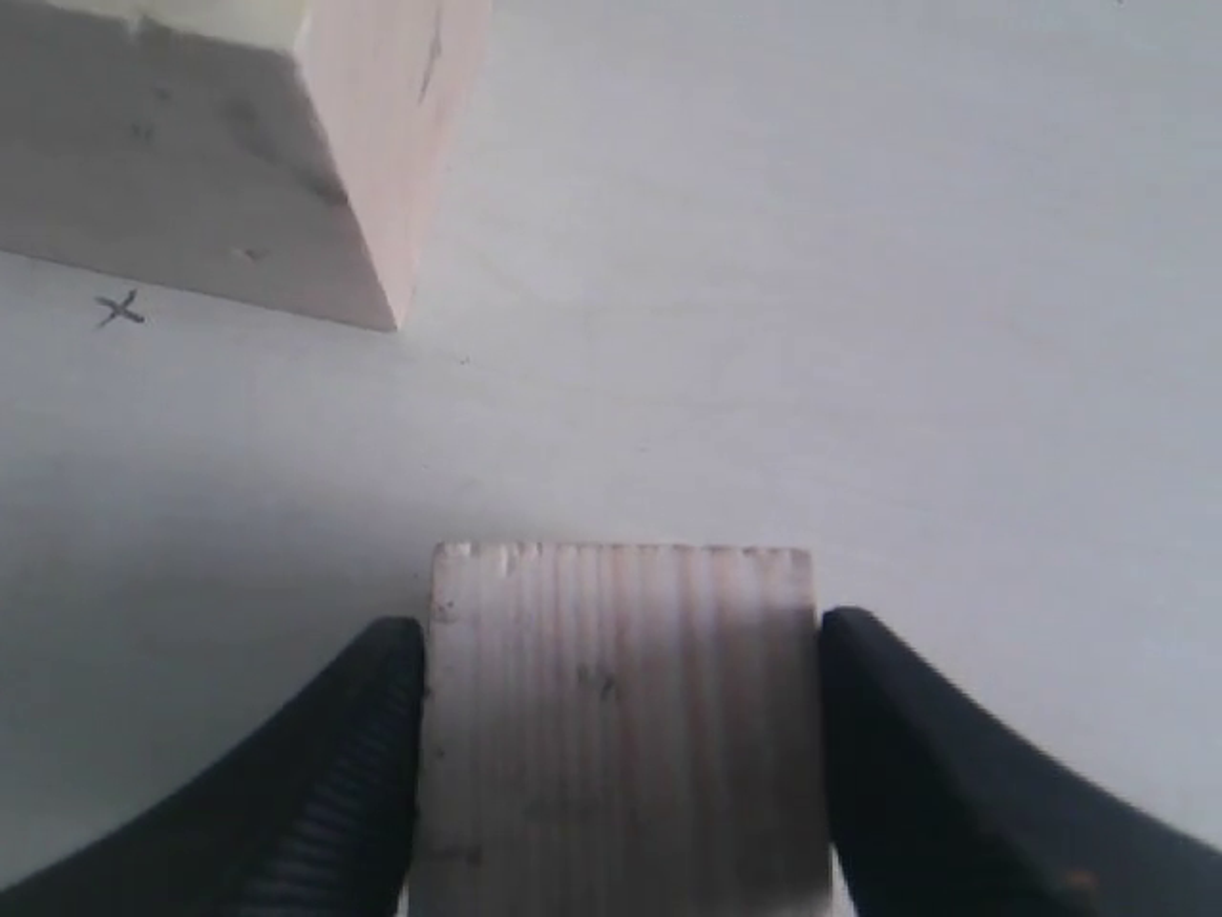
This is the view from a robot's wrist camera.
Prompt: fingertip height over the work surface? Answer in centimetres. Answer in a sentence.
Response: The fingertips are 4.6 cm off the work surface.

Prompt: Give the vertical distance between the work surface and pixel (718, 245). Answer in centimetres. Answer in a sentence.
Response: Pixel (718, 245) is 0.0 cm above the work surface.

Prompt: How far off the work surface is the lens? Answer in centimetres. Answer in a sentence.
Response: The camera is 17.0 cm above the work surface.

